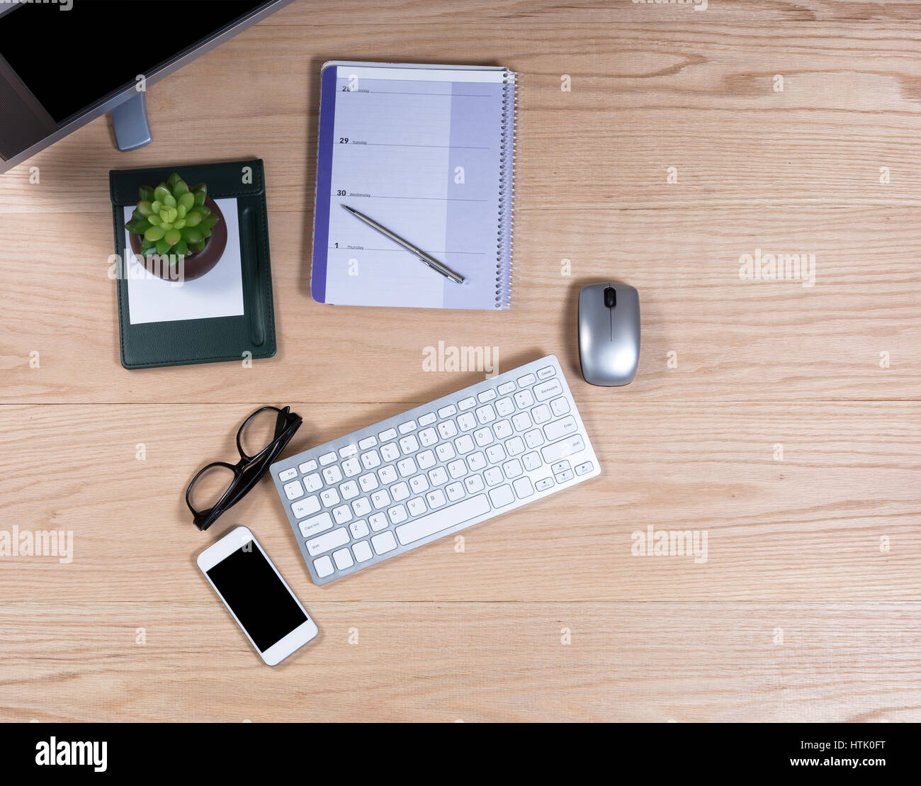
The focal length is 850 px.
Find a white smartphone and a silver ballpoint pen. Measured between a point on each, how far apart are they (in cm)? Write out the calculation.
White smartphone: pixel (256, 595), depth ≈ 76.7 cm
Silver ballpoint pen: pixel (409, 247), depth ≈ 78.5 cm
Gap in the image plane ≈ 34.7 cm
Depth gap = 78.5 − 76.7 = 1.8 cm
Straight-line distance = √(gap in the image plane² + depth gap²) = √(34.7² + 1.8²) = 34.7 cm
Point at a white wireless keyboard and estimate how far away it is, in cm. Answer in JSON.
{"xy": [433, 468], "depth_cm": 77.6}
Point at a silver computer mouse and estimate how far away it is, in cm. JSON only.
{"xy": [608, 332], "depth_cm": 76.4}
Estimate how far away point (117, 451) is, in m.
0.79
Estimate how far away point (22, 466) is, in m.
0.79
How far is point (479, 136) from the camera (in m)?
0.79
